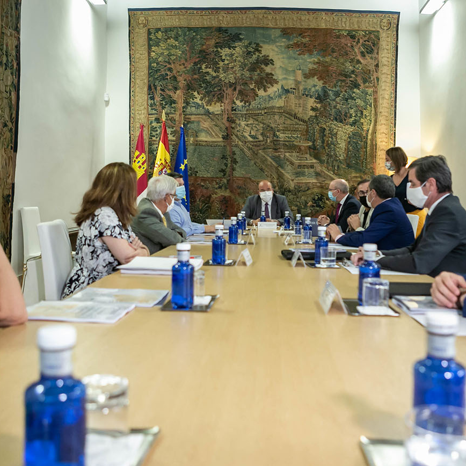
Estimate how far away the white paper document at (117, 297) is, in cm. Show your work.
Endpoints: (69, 297), (165, 300)
Actual size ≈ 36.0 cm
Size in pixels = √((165 − 69)² + (300 − 297)²) = 96 px
Focal length ≈ 520 px
Depth = focal length × actual size / size in pixels = 520 × 36.0 / 96 = 195.0 cm
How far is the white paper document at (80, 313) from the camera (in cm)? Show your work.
Endpoints: (27, 308), (130, 312)
Actual size ≈ 33.2 cm
Size in pixels = √((130 − 27)² + (312 − 308)²) = 103 px
Depth = focal length × actual size / size in pixels = 520 × 33.2 / 103 = 167.6 cm
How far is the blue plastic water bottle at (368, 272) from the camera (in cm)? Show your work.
Endpoints: (363, 245), (362, 302)
Actual size ≈ 20.4 cm
Size in pixels = √((363 − 362)² + (302 − 245)²) = 57 px
Depth = focal length × actual size / size in pixels = 520 × 20.4 / 57 = 186.1 cm
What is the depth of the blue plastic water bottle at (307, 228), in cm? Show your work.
Endpoints: (307, 216), (306, 243)
Actual size ≈ 23.7 cm
Size in pixels = √((307 − 306)² + (243 − 216)²) = 27 px
Depth = focal length × actual size / size in pixels = 520 × 23.7 / 27 = 456.4 cm
